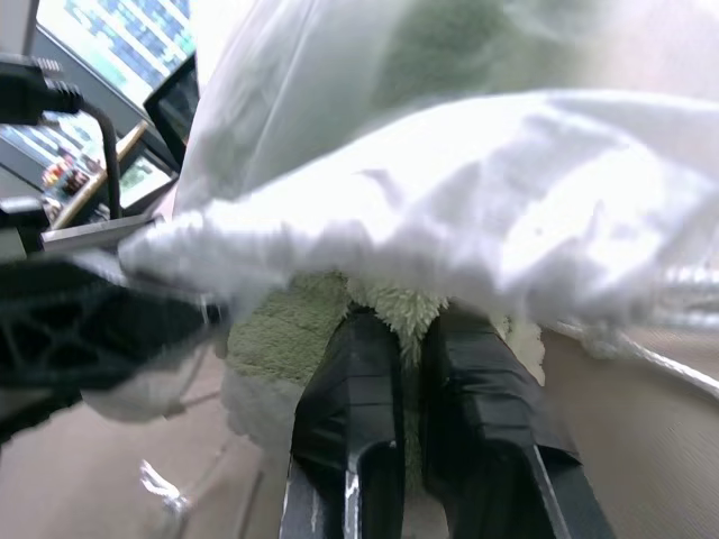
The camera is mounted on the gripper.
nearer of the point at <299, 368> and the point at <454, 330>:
point at <454, 330>
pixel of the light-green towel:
<294, 326>
